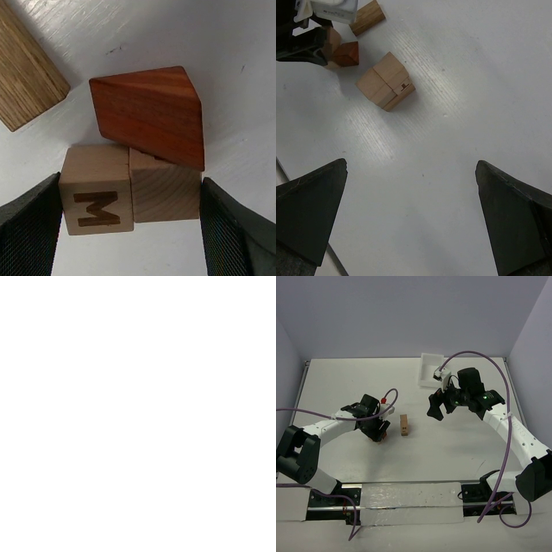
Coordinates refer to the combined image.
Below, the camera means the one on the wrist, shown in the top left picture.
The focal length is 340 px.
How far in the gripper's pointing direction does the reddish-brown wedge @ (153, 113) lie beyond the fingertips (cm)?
Approximately 0.9 centimeters.
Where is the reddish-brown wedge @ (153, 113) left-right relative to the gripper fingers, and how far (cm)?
Estimate: 0.9 centimeters to the right.
